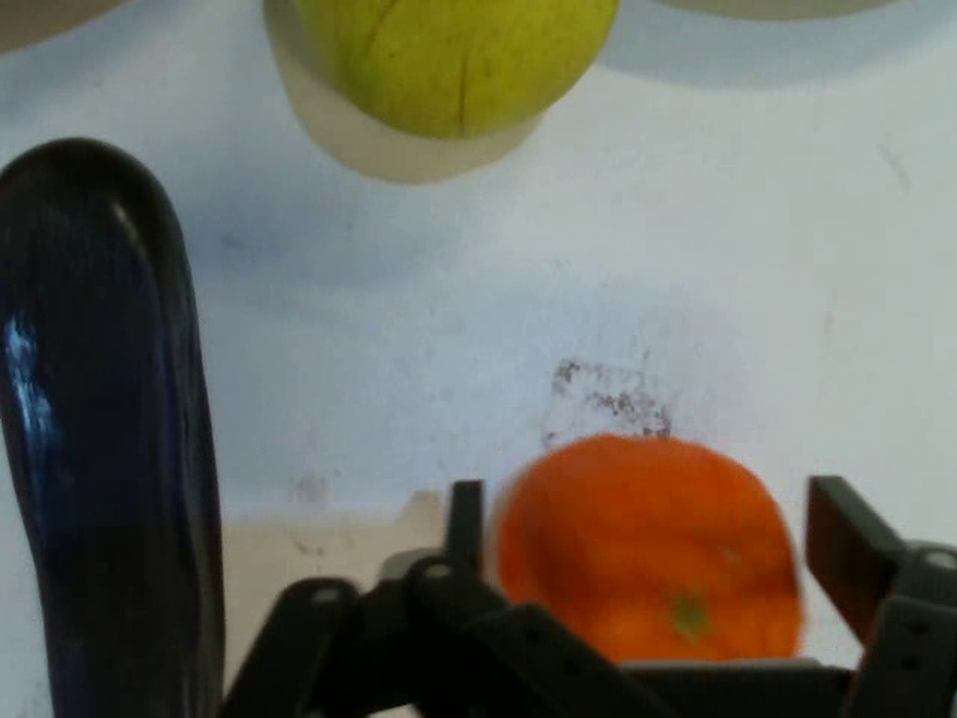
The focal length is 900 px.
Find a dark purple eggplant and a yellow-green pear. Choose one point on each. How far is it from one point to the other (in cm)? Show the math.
Dark purple eggplant: at (105, 407), depth ~ 18.5 cm
Yellow-green pear: at (440, 68), depth ~ 18.9 cm
Difference in the image plane ~ 9.8 cm
Depth difference = 18.9 - 18.5 = 0.4 cm
Straight-line distance = sqrt(difference in the image plane**2 + depth difference**2) = sqrt(9.8**2 + 0.4**2) = 9.8 cm
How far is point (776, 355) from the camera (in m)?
0.242
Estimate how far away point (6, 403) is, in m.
0.183
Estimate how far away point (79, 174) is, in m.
0.184
